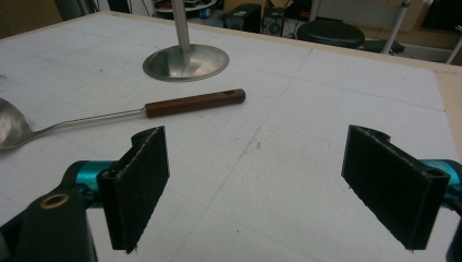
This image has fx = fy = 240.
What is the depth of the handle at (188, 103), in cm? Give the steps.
Real size ~ 12.2 cm
Edges: (146, 110), (244, 95)
Apparent size = sqrt((244 - 146)**2 + (110 - 95)**2) = 99 px
Depth = focal length * real size / apparent size = 240 * 12.2 / 99 = 29.6 cm
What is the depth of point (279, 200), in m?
0.200
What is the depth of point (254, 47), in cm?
46.3
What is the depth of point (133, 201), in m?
0.071
